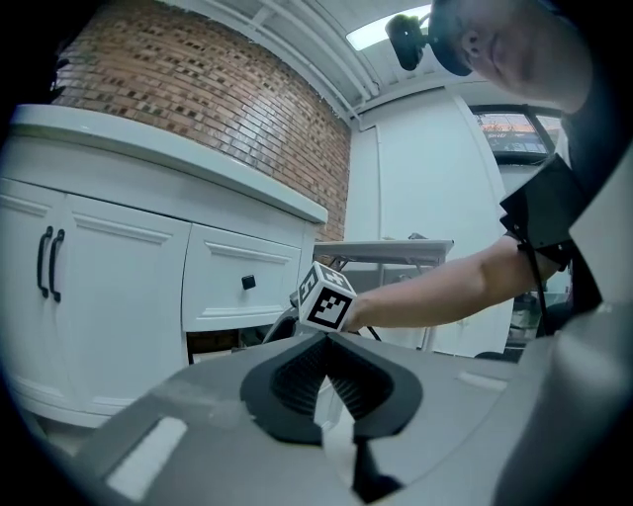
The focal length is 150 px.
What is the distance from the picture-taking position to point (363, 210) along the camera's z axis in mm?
1325

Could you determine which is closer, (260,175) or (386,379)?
(386,379)

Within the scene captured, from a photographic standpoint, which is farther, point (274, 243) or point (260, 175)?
point (274, 243)

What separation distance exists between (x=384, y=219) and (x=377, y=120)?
128.9 cm

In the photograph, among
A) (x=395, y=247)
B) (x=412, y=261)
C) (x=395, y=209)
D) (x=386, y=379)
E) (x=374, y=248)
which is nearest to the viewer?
(x=386, y=379)

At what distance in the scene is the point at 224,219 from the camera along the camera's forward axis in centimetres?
28.9

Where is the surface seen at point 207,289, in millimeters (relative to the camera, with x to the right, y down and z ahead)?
(-232, 72, 266)

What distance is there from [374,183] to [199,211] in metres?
1.414

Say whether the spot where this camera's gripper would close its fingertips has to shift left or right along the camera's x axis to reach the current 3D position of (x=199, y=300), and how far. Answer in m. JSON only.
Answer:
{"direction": "left", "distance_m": 0.253}

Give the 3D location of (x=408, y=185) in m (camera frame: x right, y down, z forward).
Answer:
(0.754, -0.583, 1.073)

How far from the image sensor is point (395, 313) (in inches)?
8.59

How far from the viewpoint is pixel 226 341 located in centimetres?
66.0

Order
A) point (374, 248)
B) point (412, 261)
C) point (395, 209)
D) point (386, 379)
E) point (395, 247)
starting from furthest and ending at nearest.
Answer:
point (395, 209)
point (412, 261)
point (374, 248)
point (395, 247)
point (386, 379)

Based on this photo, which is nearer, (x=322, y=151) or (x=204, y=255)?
(x=204, y=255)

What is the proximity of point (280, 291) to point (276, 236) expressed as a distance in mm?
149

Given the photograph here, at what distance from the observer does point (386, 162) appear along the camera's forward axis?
48.03 inches

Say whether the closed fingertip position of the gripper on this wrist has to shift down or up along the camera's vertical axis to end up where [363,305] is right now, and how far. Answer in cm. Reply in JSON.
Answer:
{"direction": "down", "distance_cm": 3.4}

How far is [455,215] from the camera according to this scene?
834 millimetres

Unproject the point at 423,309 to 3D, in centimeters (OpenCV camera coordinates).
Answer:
(16.4, 8.6, 19.8)

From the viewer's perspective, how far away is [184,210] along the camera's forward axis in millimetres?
227

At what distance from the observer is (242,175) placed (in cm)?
27.5

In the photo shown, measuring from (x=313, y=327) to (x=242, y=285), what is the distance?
0.206m

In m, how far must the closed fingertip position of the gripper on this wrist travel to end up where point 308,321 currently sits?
0.089

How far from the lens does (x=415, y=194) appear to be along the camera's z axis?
103.3 cm

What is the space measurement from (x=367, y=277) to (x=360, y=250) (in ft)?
1.805

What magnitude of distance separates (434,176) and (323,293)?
4.506 feet

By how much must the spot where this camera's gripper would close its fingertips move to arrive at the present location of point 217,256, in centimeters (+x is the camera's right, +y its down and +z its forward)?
(-22.2, -5.0, 17.1)
